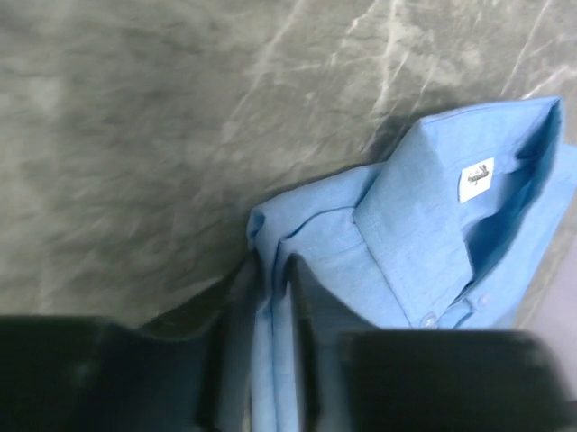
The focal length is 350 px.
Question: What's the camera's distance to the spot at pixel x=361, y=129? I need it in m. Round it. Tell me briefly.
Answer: It's 0.16m away.

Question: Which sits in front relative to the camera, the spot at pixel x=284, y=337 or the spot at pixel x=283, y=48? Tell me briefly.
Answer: The spot at pixel x=283, y=48 is closer.

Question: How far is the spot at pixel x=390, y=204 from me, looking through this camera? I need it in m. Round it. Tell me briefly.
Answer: 0.16m or so.

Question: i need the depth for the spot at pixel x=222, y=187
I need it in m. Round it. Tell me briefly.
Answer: It's 0.13m away.

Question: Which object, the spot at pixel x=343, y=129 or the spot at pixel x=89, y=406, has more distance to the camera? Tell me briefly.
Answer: I'd go with the spot at pixel x=343, y=129.

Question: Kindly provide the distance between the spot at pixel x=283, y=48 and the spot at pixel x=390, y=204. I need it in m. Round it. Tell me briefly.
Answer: About 0.08m.

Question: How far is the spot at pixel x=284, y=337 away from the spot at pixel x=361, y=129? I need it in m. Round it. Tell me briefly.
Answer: It's about 0.10m.

